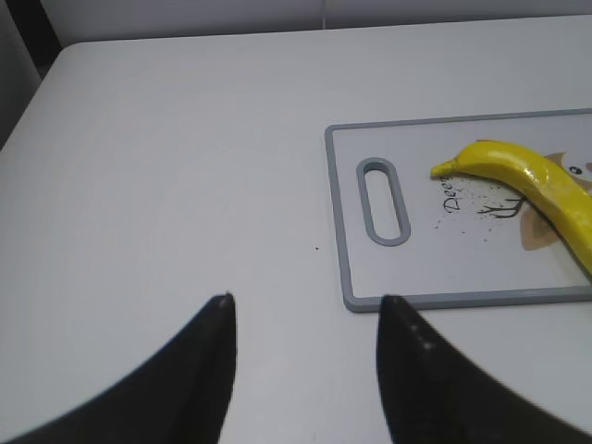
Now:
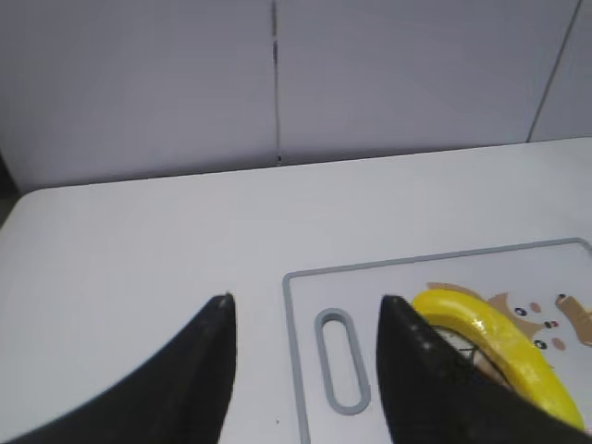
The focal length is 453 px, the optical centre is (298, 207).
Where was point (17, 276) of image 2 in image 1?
[62, 117]
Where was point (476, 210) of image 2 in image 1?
[538, 75]
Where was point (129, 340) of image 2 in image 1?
[172, 176]
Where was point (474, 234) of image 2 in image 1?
[533, 98]
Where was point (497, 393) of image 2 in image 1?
on the gripper
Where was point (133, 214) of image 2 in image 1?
[174, 68]
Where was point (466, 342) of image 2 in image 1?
[514, 194]
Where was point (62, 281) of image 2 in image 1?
[106, 123]
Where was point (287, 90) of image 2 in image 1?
out of view
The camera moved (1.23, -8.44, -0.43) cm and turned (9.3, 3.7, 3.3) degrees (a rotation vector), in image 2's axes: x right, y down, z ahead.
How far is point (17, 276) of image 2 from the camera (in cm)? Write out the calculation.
In image 1: (62, 117)
Lens distortion: small
Without the rotation = (62, 117) rotated by (-9.3, -3.7, -3.3) degrees = (25, 205)
Disparity in y = 205 - 276 = -71 px
Pixels from centre = 205 - 207 = -2 px
Depth = (focal length * move down - pixels from centre * move ahead) / disparity = (453 * (-8.44) - (-2) * (-0.43)) / (-71) = (-3823.32 - 0.86) / (-71) = -3824.18 / (-71) = 53.9 cm
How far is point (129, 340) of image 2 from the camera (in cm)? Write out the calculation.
In image 1: (172, 176)
Lens distortion: small
Without the rotation = (172, 176) rotated by (-9.3, -3.7, -3.3) degrees = (140, 258)
Disparity in y = 258 - 340 = -82 px
Pixels from centre = 258 - 207 = 51 px
Depth = (focal length * move down - pixels from centre * move ahead) / disparity = (453 * (-8.44) - 51 * (-0.43)) / (-82) = (-3823.32 - (-21.93)) / (-82) = -3801.39 / (-82) = 46.4 cm
